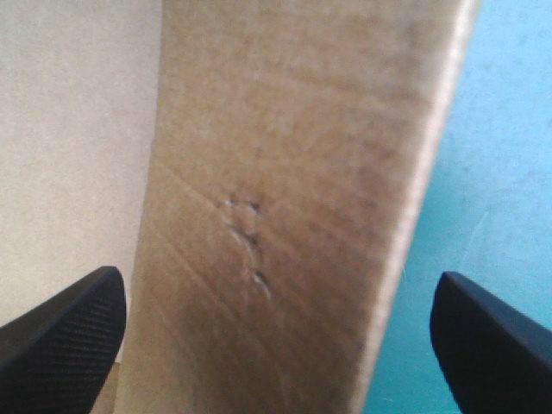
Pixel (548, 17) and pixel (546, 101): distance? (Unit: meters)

0.028

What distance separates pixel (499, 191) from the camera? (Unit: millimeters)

161

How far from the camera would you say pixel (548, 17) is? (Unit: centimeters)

14.4

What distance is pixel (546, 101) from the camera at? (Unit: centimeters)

15.1

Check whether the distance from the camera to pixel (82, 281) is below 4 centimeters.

nope

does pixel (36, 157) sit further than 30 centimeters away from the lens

nope

